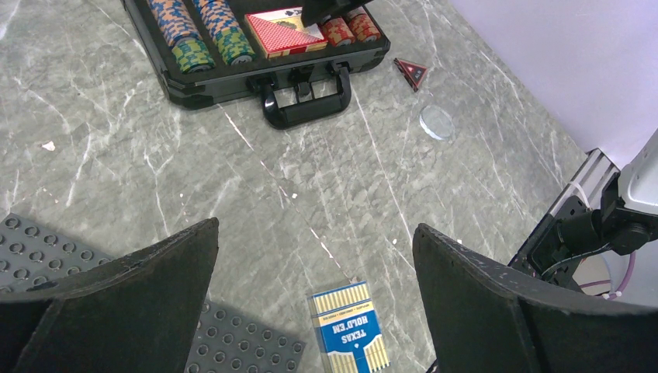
In terms of distance to the camera, between the point at (474, 61) and the point at (254, 342) the larger belongs to the point at (474, 61).
The point at (209, 20) and the point at (157, 357) sit about 40.0 centimeters from each other.
The point at (61, 270) appears at a camera distance of 28.3 centimeters.
The distance from the camera to the point at (209, 20) is 39.7 centimeters.
